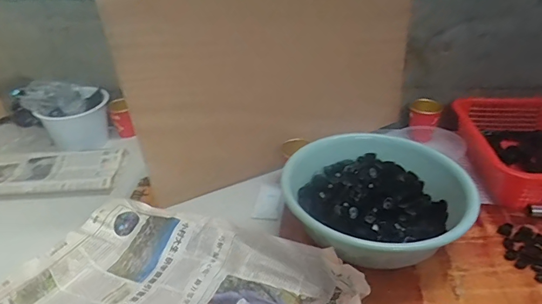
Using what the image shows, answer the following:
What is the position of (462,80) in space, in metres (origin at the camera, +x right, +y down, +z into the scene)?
(0.462, -0.173, 0.974)

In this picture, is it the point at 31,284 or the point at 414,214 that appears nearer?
the point at 31,284

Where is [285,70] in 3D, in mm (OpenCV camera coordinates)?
(30, -169, 836)

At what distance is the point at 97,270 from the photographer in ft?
2.15

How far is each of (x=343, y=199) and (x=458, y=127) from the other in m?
0.38

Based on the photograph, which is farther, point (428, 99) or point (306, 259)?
point (428, 99)

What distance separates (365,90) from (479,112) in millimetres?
275

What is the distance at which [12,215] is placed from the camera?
2.612ft

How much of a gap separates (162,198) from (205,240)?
0.15 m

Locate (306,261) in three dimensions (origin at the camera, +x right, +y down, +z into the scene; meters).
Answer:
(0.053, 0.165, 0.606)

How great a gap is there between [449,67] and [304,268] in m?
0.61

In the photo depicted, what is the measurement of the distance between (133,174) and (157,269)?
32.7cm

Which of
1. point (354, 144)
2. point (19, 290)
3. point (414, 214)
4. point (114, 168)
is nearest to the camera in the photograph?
point (19, 290)

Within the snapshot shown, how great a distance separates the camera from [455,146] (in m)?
0.89

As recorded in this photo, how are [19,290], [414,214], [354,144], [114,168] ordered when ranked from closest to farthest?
[19,290]
[414,214]
[354,144]
[114,168]

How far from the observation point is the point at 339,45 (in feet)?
2.80

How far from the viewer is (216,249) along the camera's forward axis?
66.1 cm

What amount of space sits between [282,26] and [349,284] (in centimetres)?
49.0

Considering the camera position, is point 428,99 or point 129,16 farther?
point 428,99

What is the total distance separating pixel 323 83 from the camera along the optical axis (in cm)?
89.3

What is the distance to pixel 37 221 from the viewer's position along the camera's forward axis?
0.79 metres

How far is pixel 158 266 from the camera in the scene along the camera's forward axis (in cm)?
65.6

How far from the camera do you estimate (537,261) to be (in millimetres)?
624
